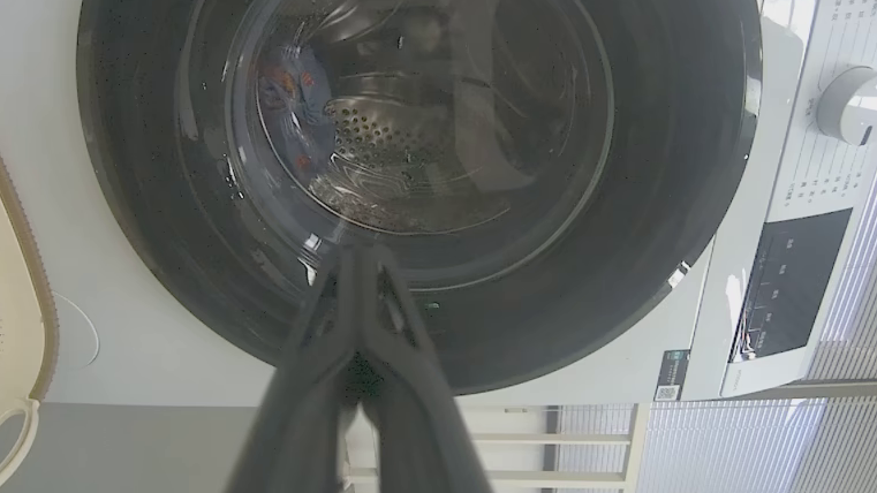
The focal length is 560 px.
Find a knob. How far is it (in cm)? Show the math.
Pixel: (857, 104)
Edge pixels: (845, 140), (873, 69)
Span in the image = √((873 − 845)² + (140 − 69)²) = 76 px
True span ≈ 5.4 cm
Distance from the camera = focal length × true span / span in the image = 560 × 5.4 / 76 = 39.8 cm
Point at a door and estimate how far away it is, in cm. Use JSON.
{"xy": [673, 104], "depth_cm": 38.4}
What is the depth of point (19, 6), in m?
0.41
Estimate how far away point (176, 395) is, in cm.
59.0
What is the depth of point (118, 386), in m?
0.60
